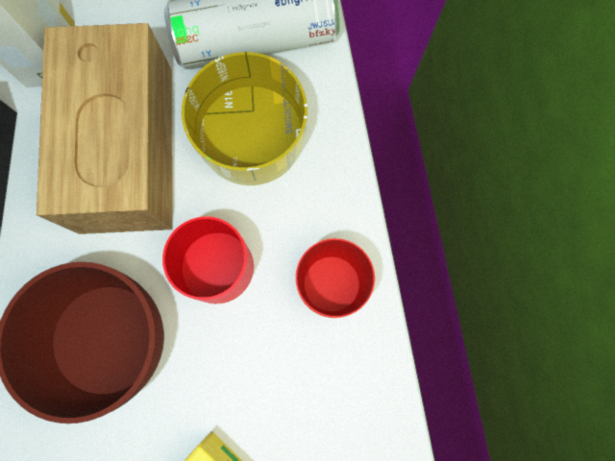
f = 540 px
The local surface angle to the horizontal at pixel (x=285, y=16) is 34°.
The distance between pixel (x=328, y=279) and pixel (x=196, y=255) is 0.11 m.
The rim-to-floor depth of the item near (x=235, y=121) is 0.05 m.
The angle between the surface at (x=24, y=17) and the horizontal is 90°.
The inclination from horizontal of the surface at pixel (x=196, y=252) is 0°.
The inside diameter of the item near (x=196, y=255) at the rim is 0.05 m.
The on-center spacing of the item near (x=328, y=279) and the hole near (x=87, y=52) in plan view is 0.24 m.
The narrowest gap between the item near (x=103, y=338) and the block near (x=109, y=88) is 0.03 m.
